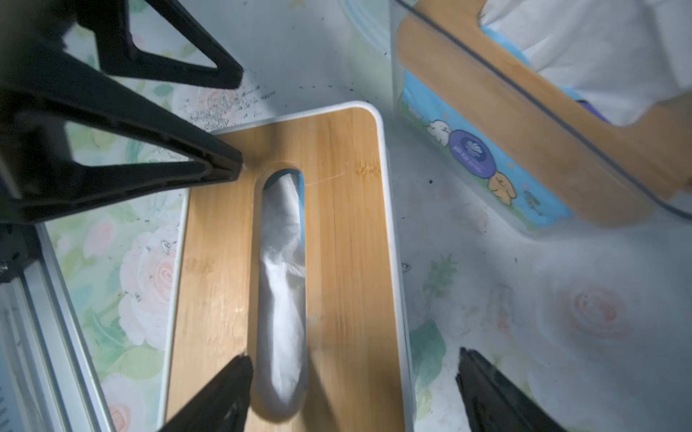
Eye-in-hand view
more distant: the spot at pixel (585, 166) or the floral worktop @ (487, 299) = floral worktop @ (487, 299)
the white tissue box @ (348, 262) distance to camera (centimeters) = 12
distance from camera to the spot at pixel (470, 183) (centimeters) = 21
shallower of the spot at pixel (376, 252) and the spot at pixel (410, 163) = spot at pixel (376, 252)
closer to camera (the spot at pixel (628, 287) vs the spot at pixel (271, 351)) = spot at pixel (271, 351)
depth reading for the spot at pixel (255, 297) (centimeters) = 12
